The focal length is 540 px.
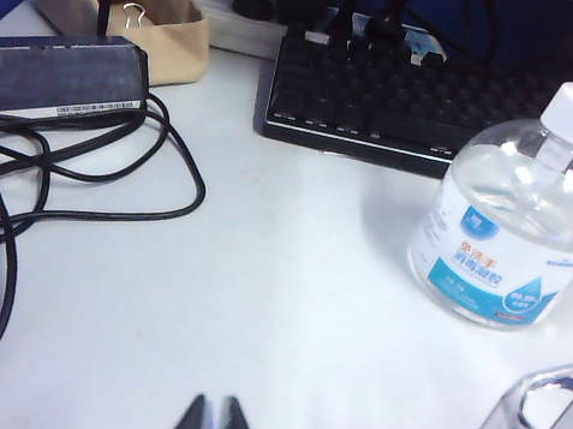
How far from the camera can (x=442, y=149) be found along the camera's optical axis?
405 mm

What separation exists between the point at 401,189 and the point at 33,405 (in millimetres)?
271

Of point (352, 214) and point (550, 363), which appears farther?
point (352, 214)

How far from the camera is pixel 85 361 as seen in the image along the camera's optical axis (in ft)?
0.771

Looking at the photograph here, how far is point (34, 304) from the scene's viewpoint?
0.816 feet

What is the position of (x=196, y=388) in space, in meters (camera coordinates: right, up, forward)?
(-0.039, -0.075, 0.238)

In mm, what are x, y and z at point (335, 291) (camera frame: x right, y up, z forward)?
(27, -42, 302)

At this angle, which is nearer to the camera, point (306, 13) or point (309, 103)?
point (309, 103)

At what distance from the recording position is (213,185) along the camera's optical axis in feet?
1.131

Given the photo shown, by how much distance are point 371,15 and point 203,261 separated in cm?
34.6

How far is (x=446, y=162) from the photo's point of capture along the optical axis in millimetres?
405

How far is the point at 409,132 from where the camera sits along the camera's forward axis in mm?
402

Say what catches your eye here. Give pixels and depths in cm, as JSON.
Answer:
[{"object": "keyboard", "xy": [392, 95], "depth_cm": 42.0}, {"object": "power adapter", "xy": [45, 77], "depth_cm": 32.7}]

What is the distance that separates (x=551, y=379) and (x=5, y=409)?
194 millimetres

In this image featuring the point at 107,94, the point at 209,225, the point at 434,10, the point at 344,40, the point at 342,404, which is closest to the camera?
the point at 342,404

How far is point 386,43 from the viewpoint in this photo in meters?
0.493

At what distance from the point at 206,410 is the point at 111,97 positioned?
0.712 feet

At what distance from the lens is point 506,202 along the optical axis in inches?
10.72
